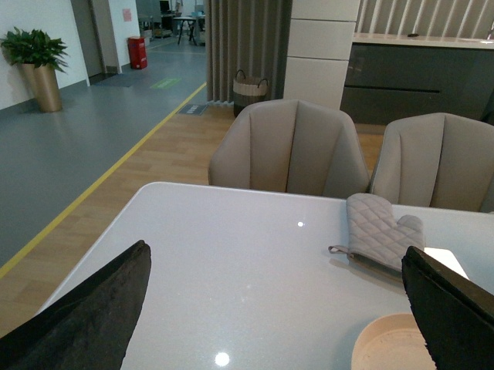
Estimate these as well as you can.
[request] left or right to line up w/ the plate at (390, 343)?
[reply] The plate at (390, 343)? right.
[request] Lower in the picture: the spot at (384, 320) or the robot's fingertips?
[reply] In the picture, the spot at (384, 320) appears lower than the robot's fingertips.
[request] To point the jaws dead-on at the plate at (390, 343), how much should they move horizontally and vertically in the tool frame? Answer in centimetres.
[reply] You'd move 19.4 cm right and 33.5 cm down.
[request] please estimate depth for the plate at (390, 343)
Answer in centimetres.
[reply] Depth: 43.0 cm.
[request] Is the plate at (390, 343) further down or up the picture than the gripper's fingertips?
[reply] In the picture, the plate at (390, 343) appears further down.
